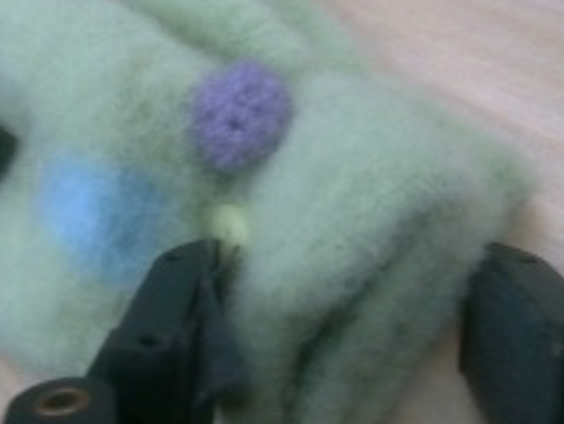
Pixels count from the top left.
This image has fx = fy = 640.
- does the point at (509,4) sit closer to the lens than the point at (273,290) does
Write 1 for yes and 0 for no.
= 0
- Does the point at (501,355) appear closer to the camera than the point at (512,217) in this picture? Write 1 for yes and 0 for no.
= 1
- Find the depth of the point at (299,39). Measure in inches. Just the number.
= 4.4
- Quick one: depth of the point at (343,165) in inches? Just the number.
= 3.4
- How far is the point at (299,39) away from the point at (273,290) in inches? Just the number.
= 1.9
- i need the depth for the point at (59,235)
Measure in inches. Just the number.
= 4.0
